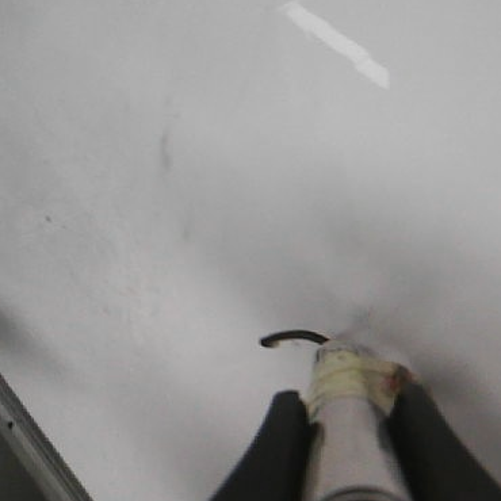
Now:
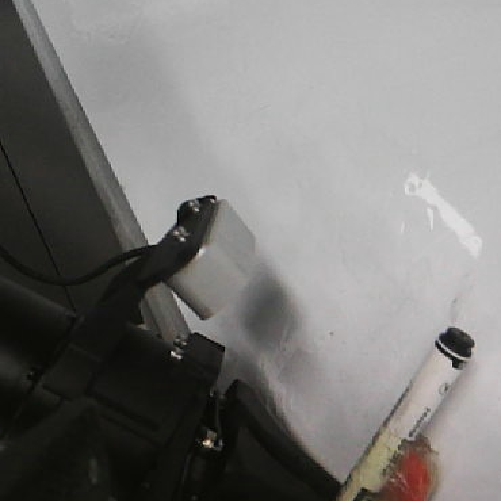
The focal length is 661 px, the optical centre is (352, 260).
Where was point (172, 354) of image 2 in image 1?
moved
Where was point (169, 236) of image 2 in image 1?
moved
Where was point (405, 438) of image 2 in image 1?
moved
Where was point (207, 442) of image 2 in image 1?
moved
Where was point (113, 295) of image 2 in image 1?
moved
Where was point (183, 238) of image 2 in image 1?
moved
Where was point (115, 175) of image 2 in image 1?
out of view
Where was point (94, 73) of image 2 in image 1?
out of view
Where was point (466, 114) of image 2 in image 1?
out of view
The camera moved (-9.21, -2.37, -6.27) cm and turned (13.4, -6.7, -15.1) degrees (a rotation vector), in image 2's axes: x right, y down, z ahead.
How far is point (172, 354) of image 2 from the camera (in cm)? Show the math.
Match in image 1: it moved, so can't triangulate
Depth by eye ≈ 27.4 cm
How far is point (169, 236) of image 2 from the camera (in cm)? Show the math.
Match in image 1: it moved, so can't triangulate
Depth by eye ≈ 27.6 cm
